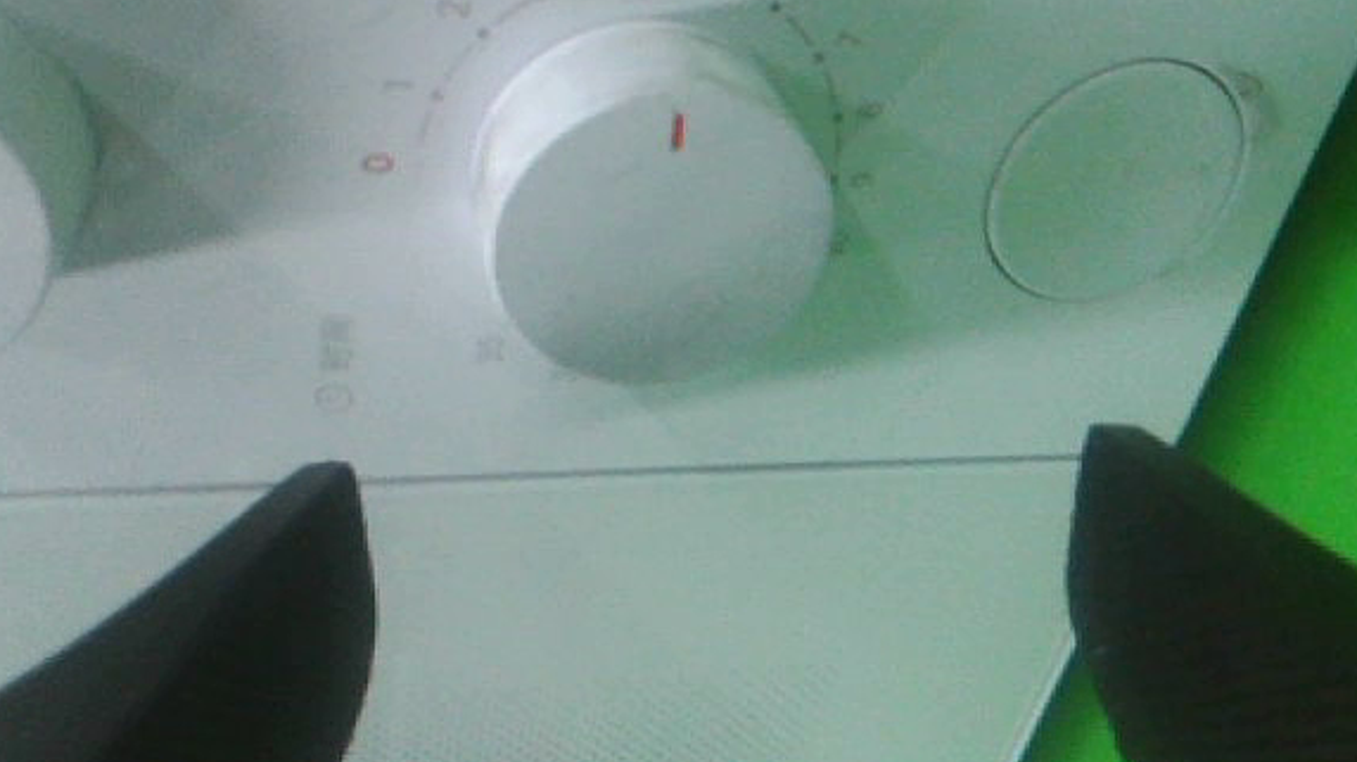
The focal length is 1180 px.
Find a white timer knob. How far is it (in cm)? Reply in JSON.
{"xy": [655, 200], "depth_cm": 11.9}
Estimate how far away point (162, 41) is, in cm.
11.6
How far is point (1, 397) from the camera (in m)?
0.133
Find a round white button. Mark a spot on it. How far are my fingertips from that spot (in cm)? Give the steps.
Where the fingertips would meet: pixel (692, 531), depth ≈ 12.0 cm
Round white button: pixel (1116, 179), depth ≈ 14.9 cm
Forward = object depth − fingertip depth = 14.9 − 12.0 = 2.9 cm
Right of the fingertips ≈ 5.3 cm
Down from the fingertips ≈ -3.7 cm
Straight-line distance = √(forward² + right² + down²) = √(2.9² + 5.3² + (-3.7)²) = 7.1 cm
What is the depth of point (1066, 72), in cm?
13.9
